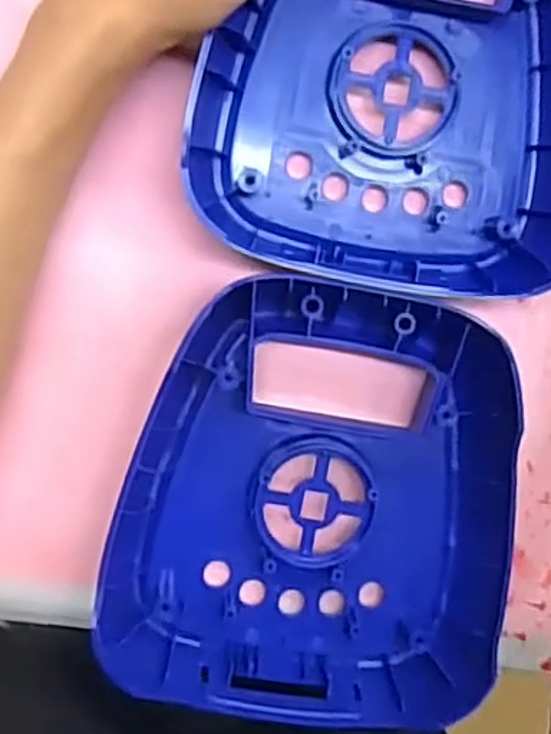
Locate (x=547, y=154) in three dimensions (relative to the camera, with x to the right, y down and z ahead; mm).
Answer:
(120, -94, 352)

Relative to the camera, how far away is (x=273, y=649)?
0.373 metres

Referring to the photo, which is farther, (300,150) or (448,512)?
(448,512)

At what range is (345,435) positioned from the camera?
36.5 centimetres

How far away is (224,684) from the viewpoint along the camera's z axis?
14.07 inches

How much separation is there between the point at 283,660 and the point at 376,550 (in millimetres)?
63

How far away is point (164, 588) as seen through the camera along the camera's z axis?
361 mm

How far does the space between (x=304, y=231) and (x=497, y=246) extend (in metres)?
0.086

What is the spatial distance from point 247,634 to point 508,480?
0.133m

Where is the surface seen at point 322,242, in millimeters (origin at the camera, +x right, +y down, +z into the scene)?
(20, -54, 350)

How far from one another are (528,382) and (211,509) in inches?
6.13

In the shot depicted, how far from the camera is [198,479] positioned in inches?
14.19

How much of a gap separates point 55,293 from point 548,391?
226mm

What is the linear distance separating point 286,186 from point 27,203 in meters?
0.109

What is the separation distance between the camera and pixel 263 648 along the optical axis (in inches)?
14.65

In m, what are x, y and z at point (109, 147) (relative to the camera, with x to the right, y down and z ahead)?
(-0.069, -0.091, 0.333)

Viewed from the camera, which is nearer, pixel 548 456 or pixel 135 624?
pixel 135 624

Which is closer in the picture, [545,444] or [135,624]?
[135,624]

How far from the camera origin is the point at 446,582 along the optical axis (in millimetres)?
381

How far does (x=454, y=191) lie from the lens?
357mm

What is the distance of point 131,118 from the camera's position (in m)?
0.332
